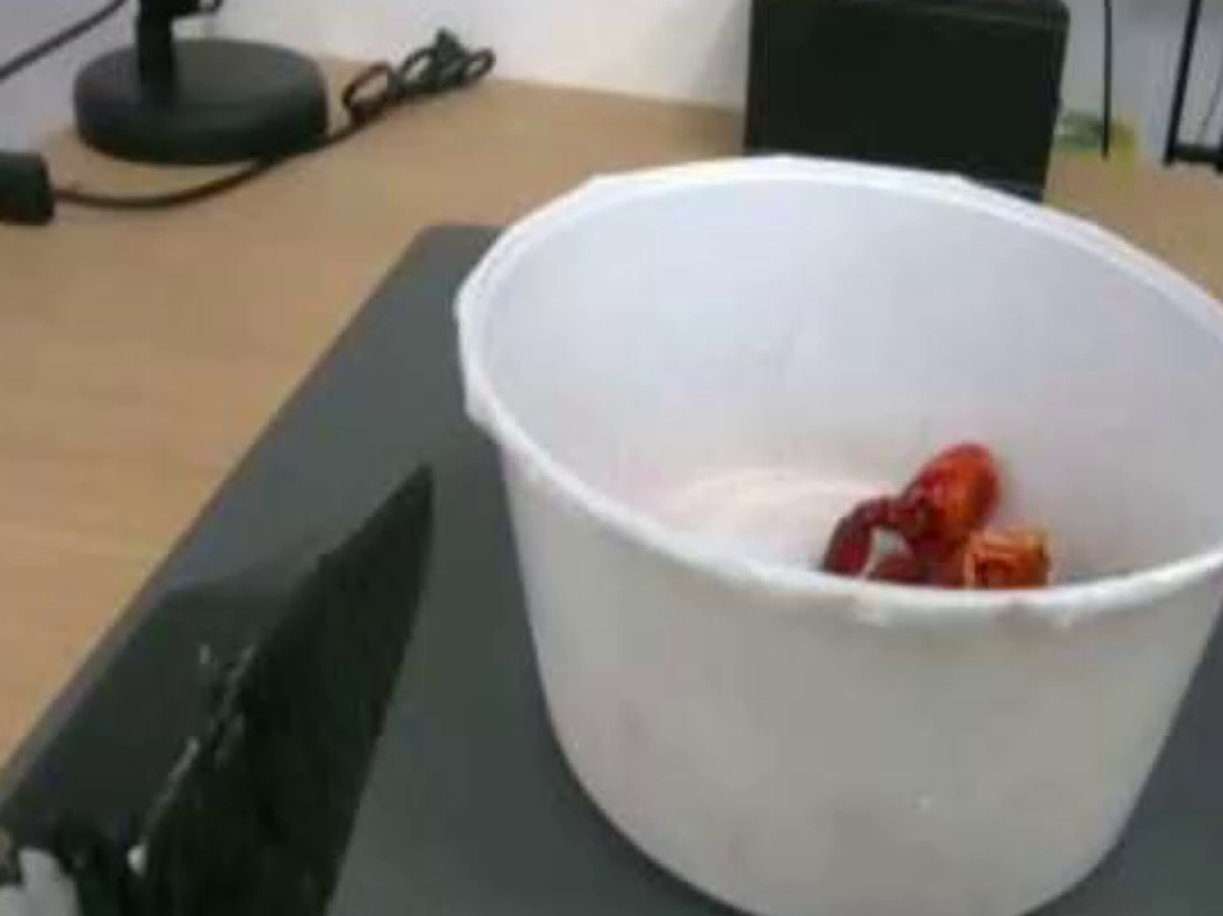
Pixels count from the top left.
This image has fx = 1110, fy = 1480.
Edge to edge, the white bowl spans 19.9 cm.
